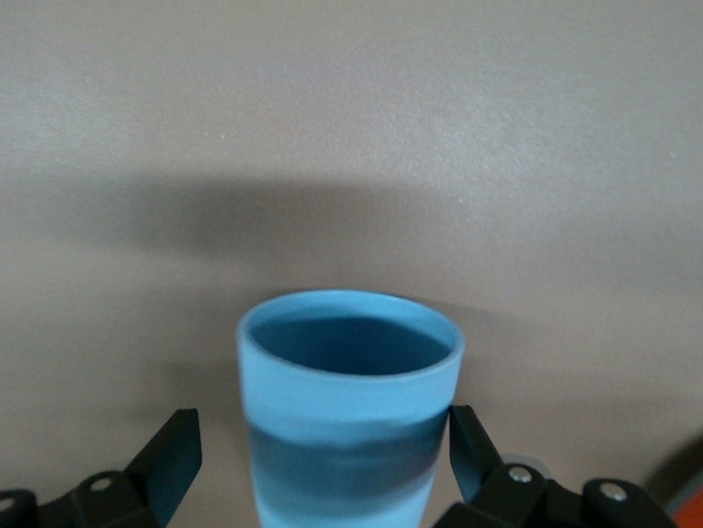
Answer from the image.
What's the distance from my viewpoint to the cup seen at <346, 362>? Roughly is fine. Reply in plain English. The range from the camera to the cup seen at <346, 362> is 18 cm.
